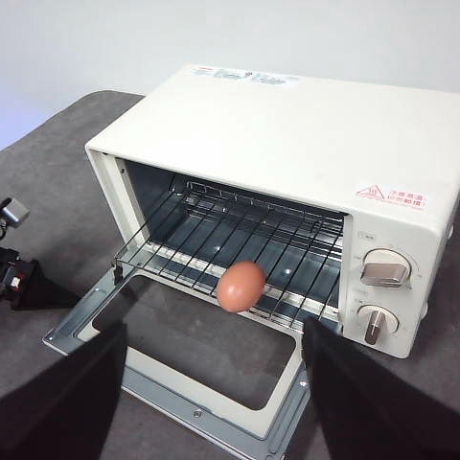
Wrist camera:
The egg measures 4.5 centimeters across.
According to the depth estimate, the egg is 44.1 centimeters from the camera.
